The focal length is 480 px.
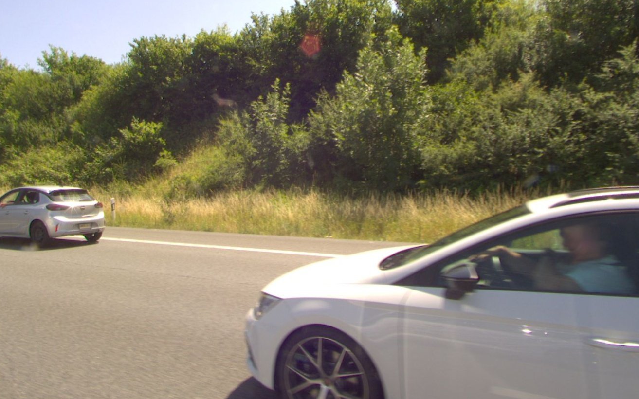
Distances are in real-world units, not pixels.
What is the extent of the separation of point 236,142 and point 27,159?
1657 centimetres

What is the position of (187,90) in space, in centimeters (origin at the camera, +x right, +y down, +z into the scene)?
(-825, -657, 2890)

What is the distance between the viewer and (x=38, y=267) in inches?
317

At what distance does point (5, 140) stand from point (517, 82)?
32.8 m

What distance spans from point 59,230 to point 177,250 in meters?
2.89

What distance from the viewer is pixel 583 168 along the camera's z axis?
15.0m

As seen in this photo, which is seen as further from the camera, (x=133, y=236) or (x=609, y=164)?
(x=609, y=164)

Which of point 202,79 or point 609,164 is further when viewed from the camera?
point 202,79

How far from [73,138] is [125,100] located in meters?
4.85

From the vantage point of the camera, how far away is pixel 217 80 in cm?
2965

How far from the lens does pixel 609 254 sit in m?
2.59

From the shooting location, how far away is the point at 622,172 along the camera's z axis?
1362 centimetres

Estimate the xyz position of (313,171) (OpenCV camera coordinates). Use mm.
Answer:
(-328, -1203, 21174)

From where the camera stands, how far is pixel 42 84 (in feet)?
123

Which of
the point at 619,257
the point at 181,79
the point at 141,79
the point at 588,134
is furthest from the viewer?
the point at 141,79

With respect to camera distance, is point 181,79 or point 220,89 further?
point 220,89

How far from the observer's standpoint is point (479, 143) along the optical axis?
1592 centimetres

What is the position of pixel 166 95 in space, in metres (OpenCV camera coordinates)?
(-9.37, -6.10, 28.16)

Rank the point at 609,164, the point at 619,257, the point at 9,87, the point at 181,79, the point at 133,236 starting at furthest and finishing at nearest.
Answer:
the point at 9,87 → the point at 181,79 → the point at 609,164 → the point at 133,236 → the point at 619,257

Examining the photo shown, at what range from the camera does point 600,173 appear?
14796 millimetres

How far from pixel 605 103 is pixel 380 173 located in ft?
23.7

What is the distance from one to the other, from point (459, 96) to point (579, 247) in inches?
650

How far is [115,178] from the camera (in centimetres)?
2326
